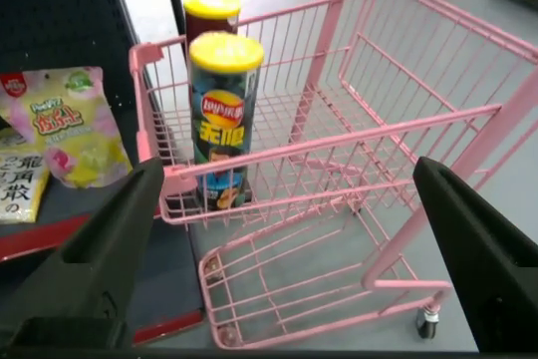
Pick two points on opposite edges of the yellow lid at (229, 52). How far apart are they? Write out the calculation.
Physical size ≈ 6.4 cm
Endpoints: (189, 52), (263, 52)
Size in the image = 263 - 189 = 74 px
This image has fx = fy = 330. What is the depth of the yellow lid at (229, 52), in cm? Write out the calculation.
Depth = focal length · physical size / size in the image = 330 · 6.4 / 74 = 28.5 cm
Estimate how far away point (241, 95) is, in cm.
30.0
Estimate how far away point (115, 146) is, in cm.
57.0
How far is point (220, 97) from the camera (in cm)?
30.0
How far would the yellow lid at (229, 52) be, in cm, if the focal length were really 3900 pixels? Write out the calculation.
Depth = focal length · physical size / size in the image = 3900 · 6.4 / 74 = 337.3 cm
